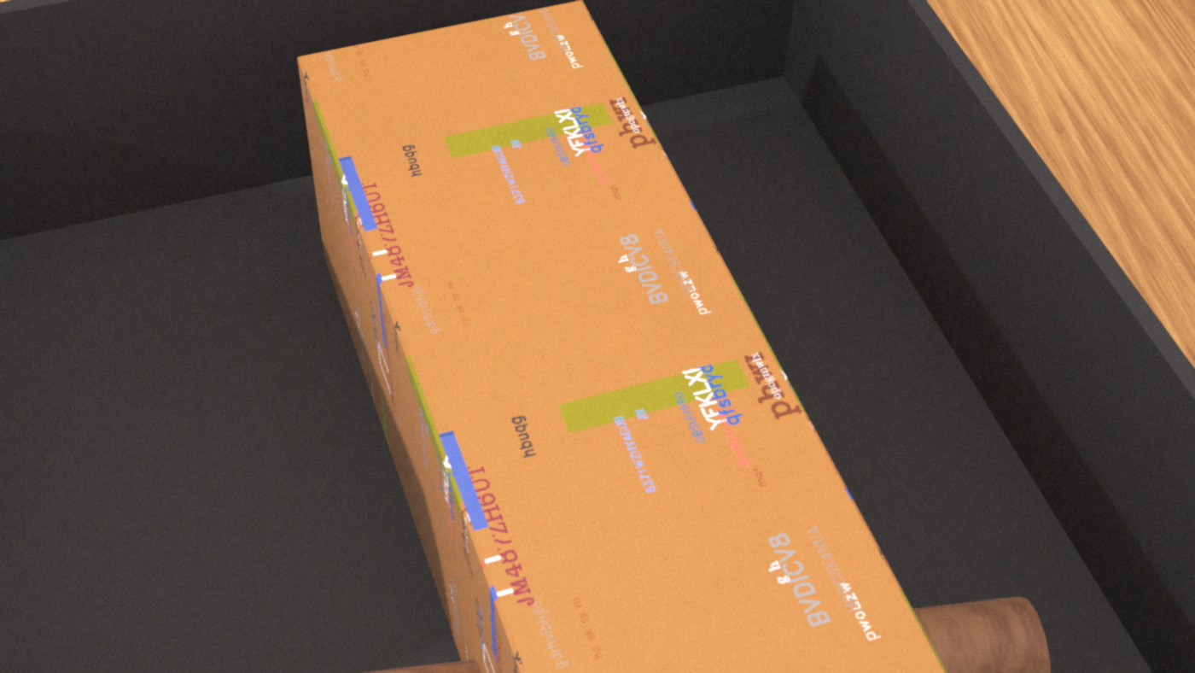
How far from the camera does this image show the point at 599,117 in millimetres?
401

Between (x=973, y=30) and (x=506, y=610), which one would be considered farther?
(x=973, y=30)

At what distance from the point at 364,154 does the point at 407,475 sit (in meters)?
0.073

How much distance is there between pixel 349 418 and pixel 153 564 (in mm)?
60

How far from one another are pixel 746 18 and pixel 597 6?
4.7 centimetres

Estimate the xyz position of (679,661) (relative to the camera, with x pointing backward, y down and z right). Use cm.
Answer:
(-30.8, 5.7, 1.4)

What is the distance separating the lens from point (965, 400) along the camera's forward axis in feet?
1.438

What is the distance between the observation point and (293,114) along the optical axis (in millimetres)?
468

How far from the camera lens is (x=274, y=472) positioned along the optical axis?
419 millimetres

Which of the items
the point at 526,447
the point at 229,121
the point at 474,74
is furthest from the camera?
the point at 229,121

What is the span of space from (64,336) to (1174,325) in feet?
0.942

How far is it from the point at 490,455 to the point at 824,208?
0.581 feet

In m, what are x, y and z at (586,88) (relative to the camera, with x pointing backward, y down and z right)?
(-0.408, -0.058, -0.002)

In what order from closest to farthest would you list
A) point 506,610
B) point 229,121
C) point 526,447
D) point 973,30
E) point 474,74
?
1. point 506,610
2. point 526,447
3. point 474,74
4. point 229,121
5. point 973,30

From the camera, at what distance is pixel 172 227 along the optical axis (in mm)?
472

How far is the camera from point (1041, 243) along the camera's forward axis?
0.392m

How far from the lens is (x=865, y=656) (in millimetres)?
309

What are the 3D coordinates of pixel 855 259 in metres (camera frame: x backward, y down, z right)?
(-0.470, -0.021, 0.069)

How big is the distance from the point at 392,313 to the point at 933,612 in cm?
13.0

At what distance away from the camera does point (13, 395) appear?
0.433 m

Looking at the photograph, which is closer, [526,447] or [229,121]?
[526,447]

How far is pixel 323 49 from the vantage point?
0.456 metres

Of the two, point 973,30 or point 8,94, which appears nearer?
point 8,94
